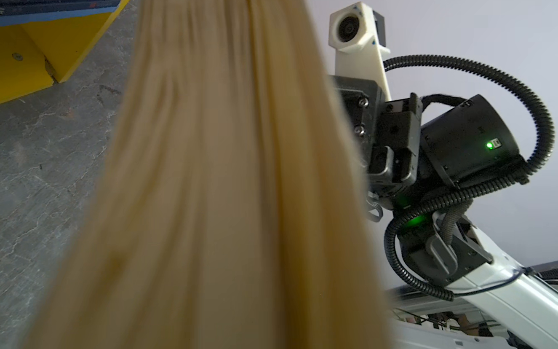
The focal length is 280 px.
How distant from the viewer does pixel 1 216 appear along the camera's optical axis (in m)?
0.24

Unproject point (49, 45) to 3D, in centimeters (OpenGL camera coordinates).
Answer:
(-27.5, 14.3, -30.3)

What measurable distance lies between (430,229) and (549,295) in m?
0.14

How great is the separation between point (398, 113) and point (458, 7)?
43.8 cm

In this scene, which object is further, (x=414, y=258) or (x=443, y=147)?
(x=414, y=258)

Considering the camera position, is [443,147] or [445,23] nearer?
[443,147]

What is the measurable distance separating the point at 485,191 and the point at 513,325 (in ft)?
0.51

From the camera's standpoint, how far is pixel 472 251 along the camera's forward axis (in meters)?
0.29

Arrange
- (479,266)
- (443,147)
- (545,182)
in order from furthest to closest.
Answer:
(545,182)
(479,266)
(443,147)

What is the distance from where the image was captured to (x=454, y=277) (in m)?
0.31

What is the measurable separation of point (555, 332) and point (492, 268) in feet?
0.32

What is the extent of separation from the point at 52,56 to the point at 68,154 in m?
0.12

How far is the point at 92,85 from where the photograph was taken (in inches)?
14.48

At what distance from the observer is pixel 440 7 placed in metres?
0.52

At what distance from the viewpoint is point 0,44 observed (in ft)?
0.89

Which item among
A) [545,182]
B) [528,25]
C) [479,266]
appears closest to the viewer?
[479,266]

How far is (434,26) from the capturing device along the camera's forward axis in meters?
0.53

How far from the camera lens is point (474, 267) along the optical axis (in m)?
0.30

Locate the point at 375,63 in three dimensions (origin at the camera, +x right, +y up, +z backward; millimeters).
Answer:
(78, 87, -240)

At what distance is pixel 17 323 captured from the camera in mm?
230

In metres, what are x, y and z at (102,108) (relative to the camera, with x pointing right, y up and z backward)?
(-0.248, 0.086, -0.369)

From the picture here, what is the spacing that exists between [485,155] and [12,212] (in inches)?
17.01

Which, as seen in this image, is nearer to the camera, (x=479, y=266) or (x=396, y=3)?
(x=479, y=266)
